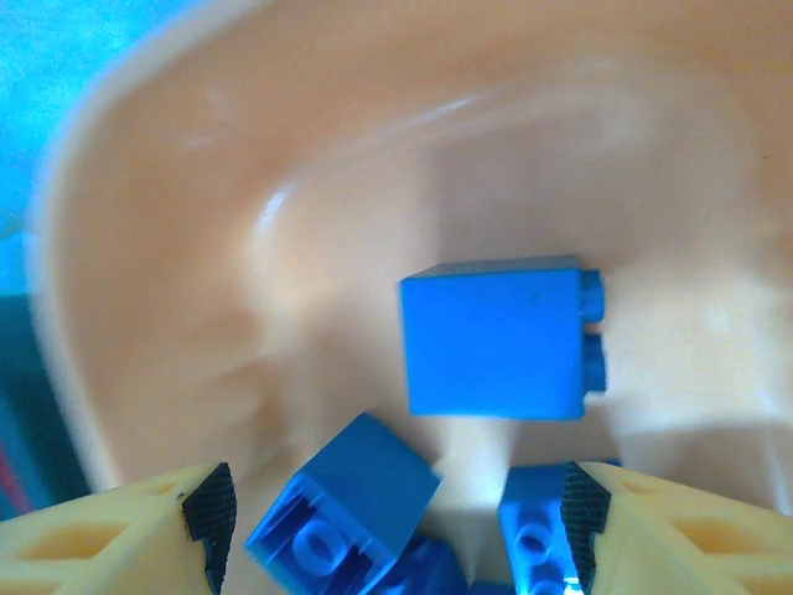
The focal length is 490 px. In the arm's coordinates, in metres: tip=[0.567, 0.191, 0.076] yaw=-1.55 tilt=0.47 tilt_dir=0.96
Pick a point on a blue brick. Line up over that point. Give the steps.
Blue brick: pixel (428, 567)
Spot straight below the gripper: (469, 391)
Error right in the picture ≈ -0.009 m
Error up in the picture ≈ -0.053 m
Picture right, in the arm's axes = (cos(yaw), sin(yaw)) = (cos(-1.55), sin(-1.55)) = (0.021, -1.000)
Picture up, in the arm's axes = (-sin(yaw), cos(yaw)) = (1.000, 0.021)
Move = error right · picture right + error up · picture up = -0.009 · (0.021, -1.000) + (-0.053) · (1.000, 0.021) = (-0.053, 0.008) m
Goal = tip + move = (0.567, 0.191) + (-0.053, 0.008) = (0.514, 0.199) m
Distance to move = √((-0.053)² + 0.008²) = 0.054 m
Already lined up (within 0.02 m)? 0.054 ≥ 0.02, so no
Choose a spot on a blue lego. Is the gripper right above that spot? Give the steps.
Blue lego: pixel (342, 521)
Spot straight below the gripper: (469, 391)
Error right in the picture ≈ -0.021 m
Error up in the picture ≈ -0.023 m
Picture right, in the arm's axes = (cos(yaw), sin(yaw)) = (cos(-1.55), sin(-1.55)) = (0.021, -1.000)
Picture up, in the arm's axes = (-sin(yaw), cos(yaw)) = (1.000, 0.021)
Move = error right · picture right + error up · picture up = -0.021 · (0.021, -1.000) + (-0.023) · (1.000, 0.021) = (-0.023, 0.021) m
Goal = tip + move = (0.567, 0.191) + (-0.023, 0.021) = (0.544, 0.212) m
Distance to move = √((-0.023)² + 0.021²) = 0.031 m
Lined up (within 0.02 m)? 0.031 ≥ 0.02, so no
